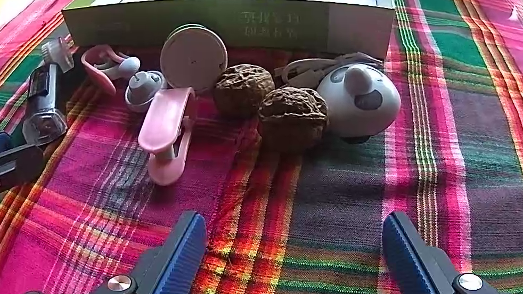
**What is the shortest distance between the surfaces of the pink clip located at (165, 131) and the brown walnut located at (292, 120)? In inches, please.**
1.2

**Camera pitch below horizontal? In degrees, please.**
50

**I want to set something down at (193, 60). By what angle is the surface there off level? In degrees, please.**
69

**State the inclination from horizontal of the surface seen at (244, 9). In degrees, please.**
89

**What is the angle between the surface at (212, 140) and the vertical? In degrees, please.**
90

